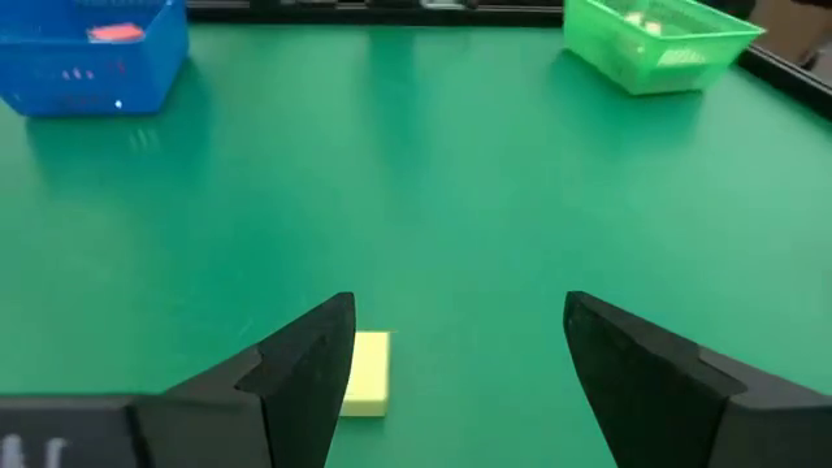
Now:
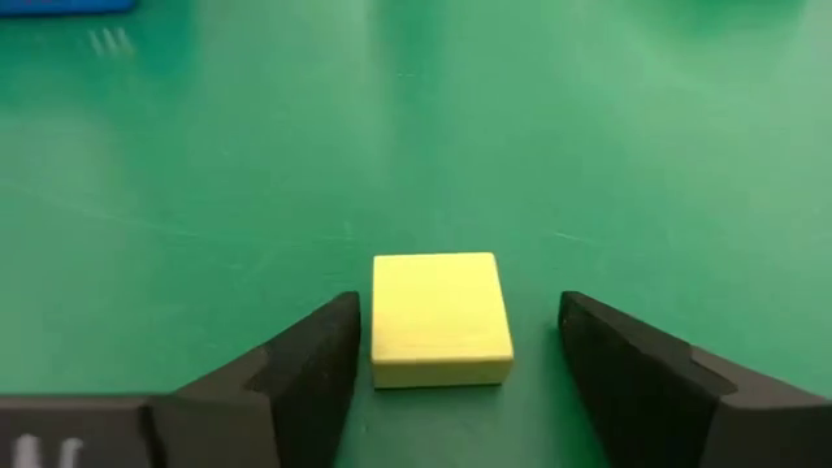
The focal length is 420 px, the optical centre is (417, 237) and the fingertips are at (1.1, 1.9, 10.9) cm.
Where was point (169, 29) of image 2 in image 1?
[189, 126]
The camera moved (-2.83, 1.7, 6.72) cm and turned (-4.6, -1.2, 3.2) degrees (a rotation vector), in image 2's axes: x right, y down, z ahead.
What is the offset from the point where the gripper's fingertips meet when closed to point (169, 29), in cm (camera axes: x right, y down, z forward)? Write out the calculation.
Same point in image 1: (189, 126)
Lens distortion: small
Without the rotation = (189, 126) rotated by (4.6, 1.2, -3.2) degrees = (188, 104)
Parallax in y = 104 - 29 = 75 px
Pixels from centre = 104 - 237 = -133 px
Depth = (focal length · move down - pixels from centre · move ahead) / parallax = (420 · 1.7 - (-133) · 6.72) / 75 = (714 - (-893.76)) / 75 = 1607.76 / 75 = 21.4 cm
Right of the camera ≈ -12.7 cm
Down from the camera ≈ -10.7 cm
Offset = (right, down, depth) - fingertips = (-12.7, -10.7, 21.4) - (1.1, 1.9, 10.9) = (-13.8, -12.6, 10.5) cm
Is that point where the fingertips would close? no
